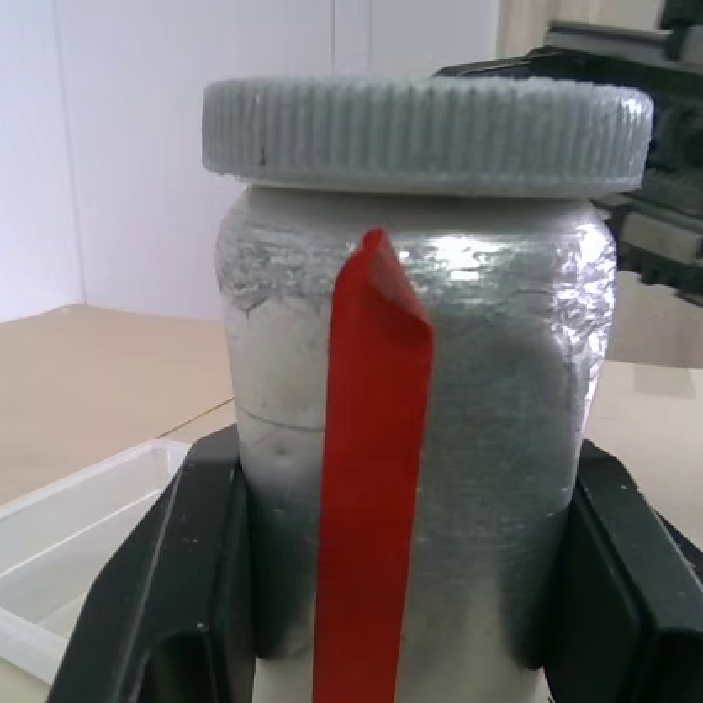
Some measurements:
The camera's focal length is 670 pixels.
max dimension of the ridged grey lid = 4 centimetres.
